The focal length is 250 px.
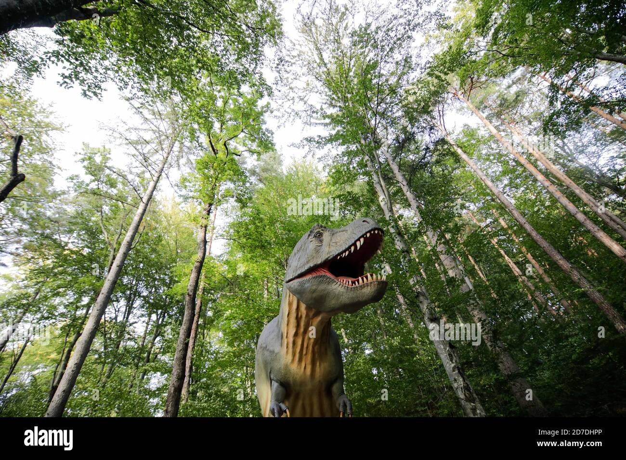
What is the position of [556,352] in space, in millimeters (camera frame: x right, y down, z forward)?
(8100, 4070, 8445)

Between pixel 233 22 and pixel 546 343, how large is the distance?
15.5 m

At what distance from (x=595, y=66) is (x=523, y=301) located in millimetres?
10787

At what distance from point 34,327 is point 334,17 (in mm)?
18028

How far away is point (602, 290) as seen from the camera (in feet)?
27.0

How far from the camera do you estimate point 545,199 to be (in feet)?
50.9

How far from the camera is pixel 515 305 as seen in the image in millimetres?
11852

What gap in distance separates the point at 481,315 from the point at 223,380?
9.40m

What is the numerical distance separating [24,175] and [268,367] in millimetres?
5717

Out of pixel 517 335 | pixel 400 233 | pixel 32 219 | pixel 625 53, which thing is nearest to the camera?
pixel 400 233

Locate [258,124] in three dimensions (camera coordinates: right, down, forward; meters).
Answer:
(-2.15, -4.16, 10.01)

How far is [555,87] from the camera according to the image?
273 inches

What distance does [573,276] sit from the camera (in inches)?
348

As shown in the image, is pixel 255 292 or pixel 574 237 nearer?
pixel 255 292

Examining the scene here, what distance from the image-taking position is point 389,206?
596cm

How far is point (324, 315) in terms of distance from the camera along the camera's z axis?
2.02 meters

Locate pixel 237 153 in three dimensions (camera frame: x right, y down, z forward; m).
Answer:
(-2.85, -2.87, 9.55)

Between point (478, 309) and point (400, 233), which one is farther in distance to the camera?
point (478, 309)

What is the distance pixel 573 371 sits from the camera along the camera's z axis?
7.36 m

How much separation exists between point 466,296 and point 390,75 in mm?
7207

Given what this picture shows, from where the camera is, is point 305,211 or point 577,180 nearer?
point 305,211

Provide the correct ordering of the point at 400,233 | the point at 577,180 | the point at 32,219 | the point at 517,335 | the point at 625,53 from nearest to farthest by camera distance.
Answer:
the point at 400,233 → the point at 625,53 → the point at 517,335 → the point at 32,219 → the point at 577,180

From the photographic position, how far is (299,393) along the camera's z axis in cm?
207
